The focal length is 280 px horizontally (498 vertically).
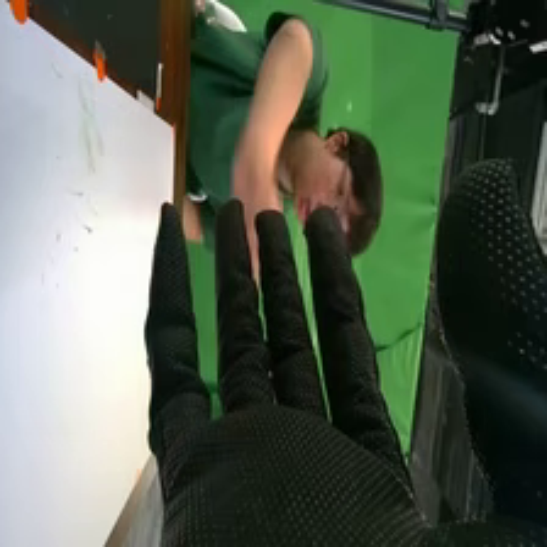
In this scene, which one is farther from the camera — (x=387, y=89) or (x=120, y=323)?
(x=387, y=89)

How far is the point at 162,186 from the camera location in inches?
15.82

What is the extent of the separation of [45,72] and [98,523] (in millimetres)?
254

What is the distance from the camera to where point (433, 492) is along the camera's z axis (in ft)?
7.657

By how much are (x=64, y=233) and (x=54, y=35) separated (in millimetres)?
85

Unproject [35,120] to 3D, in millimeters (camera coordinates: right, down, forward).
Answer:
(-170, -60, 193)

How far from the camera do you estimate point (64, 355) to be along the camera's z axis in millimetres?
233

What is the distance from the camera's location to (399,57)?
129.2cm

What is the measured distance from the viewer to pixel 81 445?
0.262 meters

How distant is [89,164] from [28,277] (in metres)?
0.078

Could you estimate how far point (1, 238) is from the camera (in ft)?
0.576

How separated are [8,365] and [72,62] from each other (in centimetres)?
13.6

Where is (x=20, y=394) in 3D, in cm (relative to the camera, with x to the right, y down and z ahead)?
(-18.3, 4.9, 19.6)

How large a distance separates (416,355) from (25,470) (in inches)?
58.86

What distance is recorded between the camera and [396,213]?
1337mm

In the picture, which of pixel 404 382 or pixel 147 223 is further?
pixel 404 382

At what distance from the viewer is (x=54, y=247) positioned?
216mm

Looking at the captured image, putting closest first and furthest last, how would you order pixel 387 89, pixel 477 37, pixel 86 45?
pixel 86 45 → pixel 477 37 → pixel 387 89

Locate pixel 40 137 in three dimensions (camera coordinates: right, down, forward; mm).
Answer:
(-171, -54, 198)

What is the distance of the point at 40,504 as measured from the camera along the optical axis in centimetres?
21.8

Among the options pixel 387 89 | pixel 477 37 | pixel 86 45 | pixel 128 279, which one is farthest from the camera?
pixel 387 89

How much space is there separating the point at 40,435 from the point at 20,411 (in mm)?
24

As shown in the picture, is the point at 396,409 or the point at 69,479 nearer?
the point at 69,479
